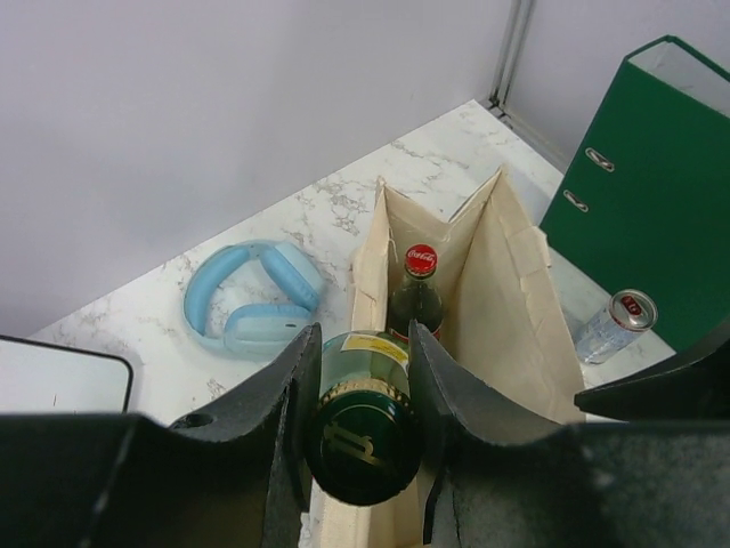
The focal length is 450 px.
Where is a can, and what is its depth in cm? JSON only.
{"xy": [616, 323], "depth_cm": 51.7}
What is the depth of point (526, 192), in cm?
76.6
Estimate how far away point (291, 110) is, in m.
0.643
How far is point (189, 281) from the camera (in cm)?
65.8
